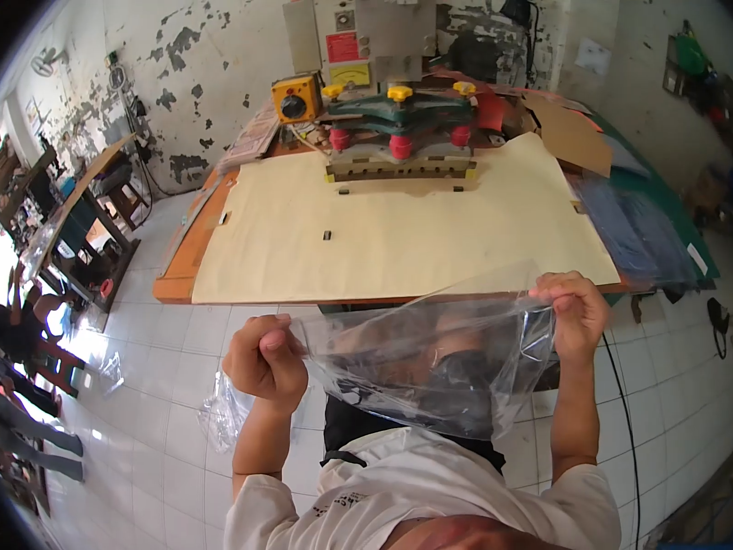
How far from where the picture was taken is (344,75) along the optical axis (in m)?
0.615

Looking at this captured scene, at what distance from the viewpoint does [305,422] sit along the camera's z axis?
1194 millimetres

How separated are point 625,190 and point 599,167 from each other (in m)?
0.141

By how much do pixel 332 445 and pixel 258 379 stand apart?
49.2cm

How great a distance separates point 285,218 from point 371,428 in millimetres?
486

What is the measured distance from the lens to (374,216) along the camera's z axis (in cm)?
58.7

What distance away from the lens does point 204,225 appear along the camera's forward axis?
66.2 centimetres

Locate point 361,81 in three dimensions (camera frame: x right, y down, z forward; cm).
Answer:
(-2.5, -51.8, 63.2)

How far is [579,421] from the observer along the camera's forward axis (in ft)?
0.912

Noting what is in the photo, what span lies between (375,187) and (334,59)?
1.241ft

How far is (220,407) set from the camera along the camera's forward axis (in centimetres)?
117.8

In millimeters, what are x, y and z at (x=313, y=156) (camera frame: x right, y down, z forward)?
(-157, -340, 760)

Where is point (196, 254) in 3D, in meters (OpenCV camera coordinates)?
(-0.417, -0.053, 0.605)

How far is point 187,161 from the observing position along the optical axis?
7.919ft

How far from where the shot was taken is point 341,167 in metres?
0.546

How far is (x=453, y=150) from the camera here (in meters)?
0.489
